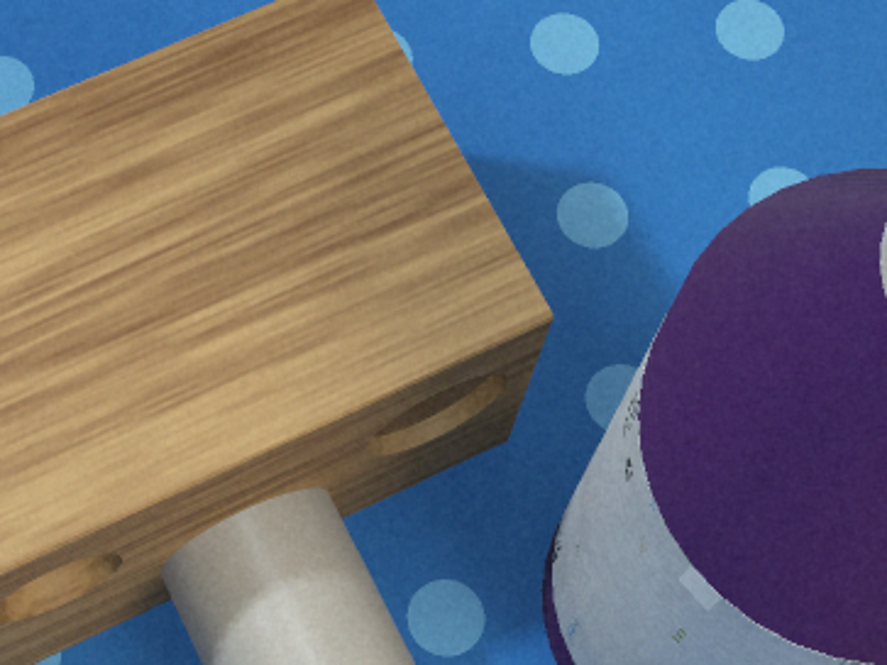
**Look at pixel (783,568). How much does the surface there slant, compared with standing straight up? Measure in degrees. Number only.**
27

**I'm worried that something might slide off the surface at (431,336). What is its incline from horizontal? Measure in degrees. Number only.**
0

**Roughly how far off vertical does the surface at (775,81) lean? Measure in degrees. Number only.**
90

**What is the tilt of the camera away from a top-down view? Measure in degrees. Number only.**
21

